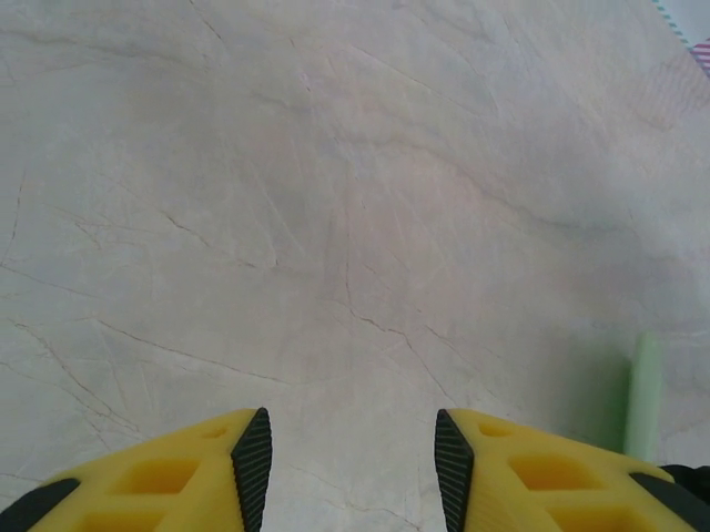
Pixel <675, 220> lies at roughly 15.8 inches from the camera.
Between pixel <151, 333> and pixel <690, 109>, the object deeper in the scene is pixel <690, 109>.
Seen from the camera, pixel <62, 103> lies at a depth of 7.3 inches.
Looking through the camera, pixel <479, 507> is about 2.6 inches away.
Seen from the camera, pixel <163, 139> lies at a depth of 8.0 inches.
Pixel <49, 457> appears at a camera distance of 6.4 inches.
